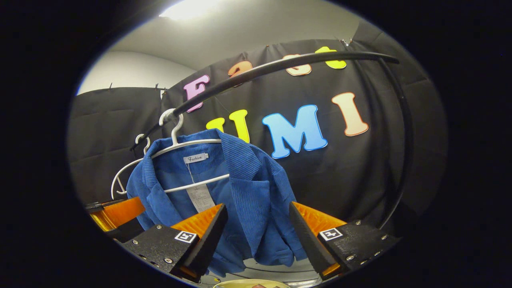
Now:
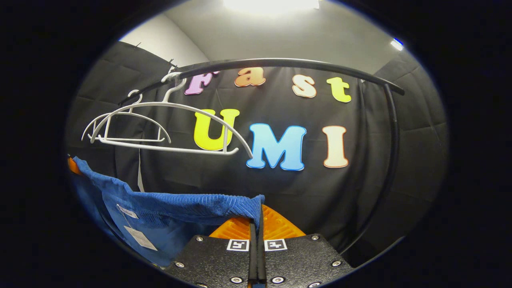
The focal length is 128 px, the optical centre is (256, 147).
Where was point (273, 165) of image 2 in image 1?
[297, 150]
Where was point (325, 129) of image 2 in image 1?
[334, 100]
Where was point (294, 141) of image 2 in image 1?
[309, 120]
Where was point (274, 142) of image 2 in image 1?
[291, 128]
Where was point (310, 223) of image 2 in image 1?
[350, 196]
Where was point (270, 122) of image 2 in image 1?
[280, 110]
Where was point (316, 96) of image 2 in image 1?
[312, 70]
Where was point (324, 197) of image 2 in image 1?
[356, 167]
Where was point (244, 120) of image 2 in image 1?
[254, 116]
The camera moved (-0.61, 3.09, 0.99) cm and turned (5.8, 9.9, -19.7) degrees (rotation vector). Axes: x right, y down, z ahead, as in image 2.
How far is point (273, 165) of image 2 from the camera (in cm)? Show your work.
In image 1: (297, 150)
Lens distortion: small
Without the rotation = (297, 150) rotated by (-5.8, -9.9, 19.7) degrees = (269, 172)
Disparity in y = 172 - 165 = 7 px, too small to triangulate
Depth ≈ 73.1 cm
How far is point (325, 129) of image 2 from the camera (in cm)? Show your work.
In image 1: (334, 100)
Lens distortion: too large to triangulate
Depth ≈ 71.4 cm
